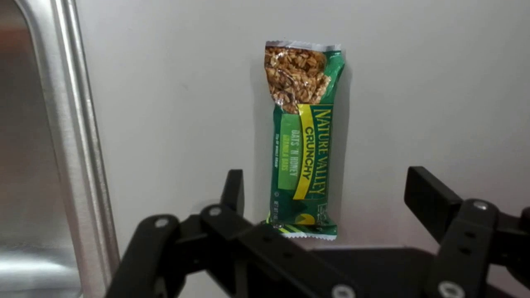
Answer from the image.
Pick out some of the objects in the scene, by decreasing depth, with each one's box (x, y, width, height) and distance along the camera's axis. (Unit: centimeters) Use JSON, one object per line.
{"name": "stainless steel sink", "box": [0, 0, 119, 298], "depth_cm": 25.3}
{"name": "green granola bar", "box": [265, 41, 79, 199], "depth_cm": 19.9}

